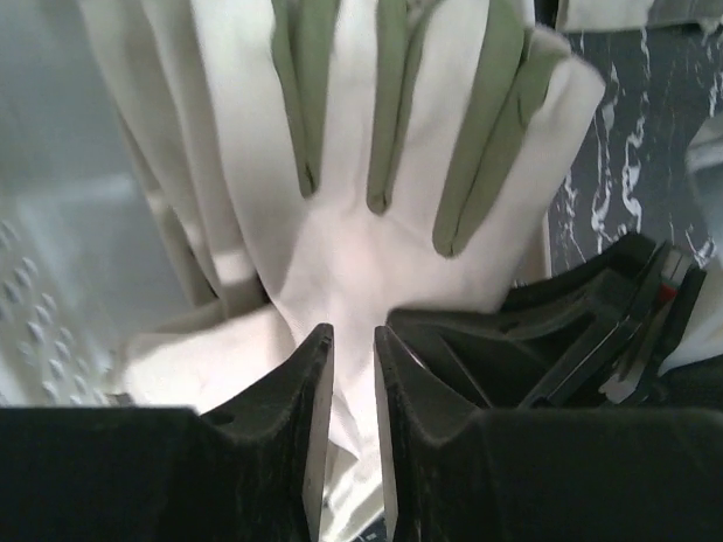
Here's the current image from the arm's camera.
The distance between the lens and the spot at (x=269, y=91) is 152 millimeters.
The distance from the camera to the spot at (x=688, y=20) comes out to 337 millimeters.
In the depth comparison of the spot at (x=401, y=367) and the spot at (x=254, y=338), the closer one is the spot at (x=401, y=367).
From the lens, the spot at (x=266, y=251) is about 177 millimeters away.
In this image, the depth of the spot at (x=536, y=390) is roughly 171 millimeters.
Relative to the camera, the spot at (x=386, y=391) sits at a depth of 91 millimeters.
